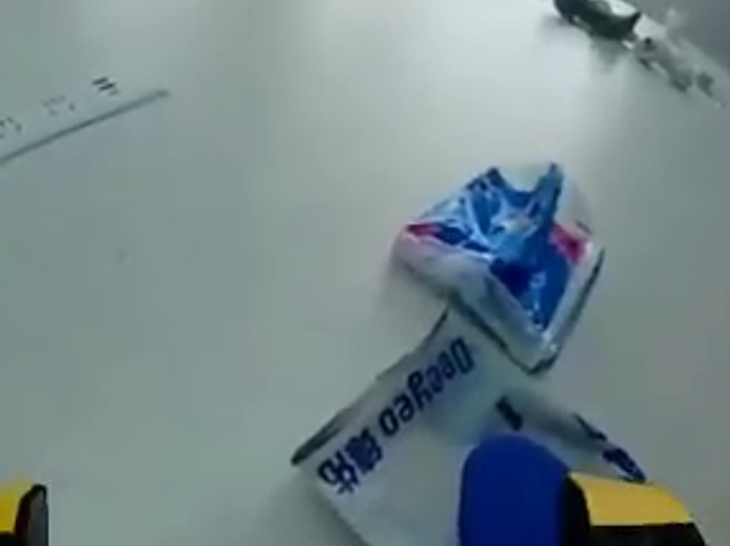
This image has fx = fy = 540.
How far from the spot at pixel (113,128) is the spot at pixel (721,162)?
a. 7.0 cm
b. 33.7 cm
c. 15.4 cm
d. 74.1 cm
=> d
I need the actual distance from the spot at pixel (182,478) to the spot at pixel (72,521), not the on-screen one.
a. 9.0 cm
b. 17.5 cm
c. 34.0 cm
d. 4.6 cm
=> d
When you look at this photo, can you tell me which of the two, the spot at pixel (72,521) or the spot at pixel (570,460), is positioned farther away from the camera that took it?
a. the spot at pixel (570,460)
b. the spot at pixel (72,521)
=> a
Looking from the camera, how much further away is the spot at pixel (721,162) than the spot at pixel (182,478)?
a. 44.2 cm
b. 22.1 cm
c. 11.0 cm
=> a
